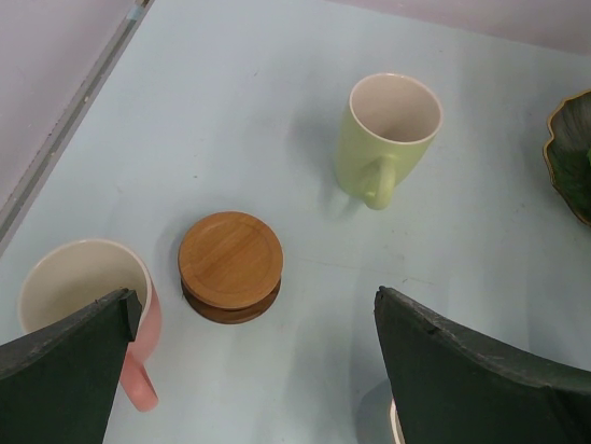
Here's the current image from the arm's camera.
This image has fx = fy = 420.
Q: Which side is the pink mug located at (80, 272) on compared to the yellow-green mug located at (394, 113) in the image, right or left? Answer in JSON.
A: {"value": "left"}
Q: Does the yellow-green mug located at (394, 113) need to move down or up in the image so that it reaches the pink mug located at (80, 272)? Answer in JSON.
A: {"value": "down"}
